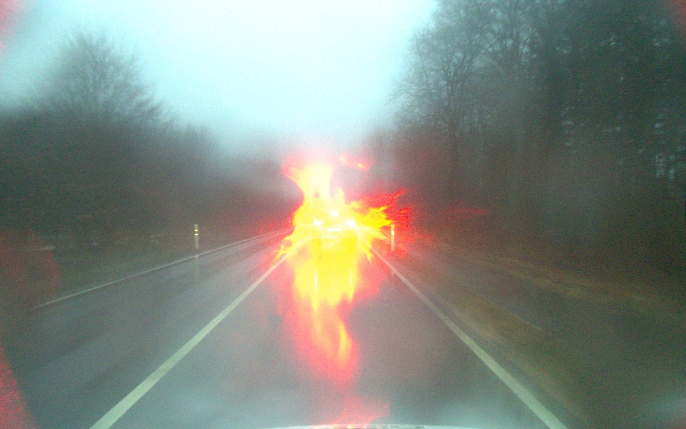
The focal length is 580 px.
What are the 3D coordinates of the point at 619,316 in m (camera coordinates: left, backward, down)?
(-4.99, -10.62, 1.85)

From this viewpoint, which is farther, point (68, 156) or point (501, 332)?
point (68, 156)

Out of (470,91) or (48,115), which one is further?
(48,115)

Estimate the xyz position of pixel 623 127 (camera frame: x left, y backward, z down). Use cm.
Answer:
(-923, -1936, -268)

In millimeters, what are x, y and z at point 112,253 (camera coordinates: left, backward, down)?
(11581, -28283, 1966)

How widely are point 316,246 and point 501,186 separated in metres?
15.9

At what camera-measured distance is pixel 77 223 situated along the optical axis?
3504 centimetres

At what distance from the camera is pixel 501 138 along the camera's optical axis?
117 feet

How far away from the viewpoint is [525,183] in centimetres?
3262

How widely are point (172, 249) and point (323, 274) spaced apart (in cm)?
700

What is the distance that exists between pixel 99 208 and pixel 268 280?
23065 millimetres

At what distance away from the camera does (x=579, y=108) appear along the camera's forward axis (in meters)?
21.9

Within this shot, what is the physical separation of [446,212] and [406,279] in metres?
31.0

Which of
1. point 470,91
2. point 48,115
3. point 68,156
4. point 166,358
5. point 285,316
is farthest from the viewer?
point 68,156

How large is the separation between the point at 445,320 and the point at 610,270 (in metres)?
12.9

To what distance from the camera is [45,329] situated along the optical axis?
15.3 ft

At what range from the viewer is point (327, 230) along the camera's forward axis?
21177 mm

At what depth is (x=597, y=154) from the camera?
21782 millimetres

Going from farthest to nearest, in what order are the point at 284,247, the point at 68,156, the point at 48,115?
the point at 68,156, the point at 48,115, the point at 284,247

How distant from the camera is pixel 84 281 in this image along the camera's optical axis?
1310cm

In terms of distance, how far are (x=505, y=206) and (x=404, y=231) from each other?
35.9 feet

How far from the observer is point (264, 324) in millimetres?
7886

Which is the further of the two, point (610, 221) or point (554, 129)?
point (554, 129)
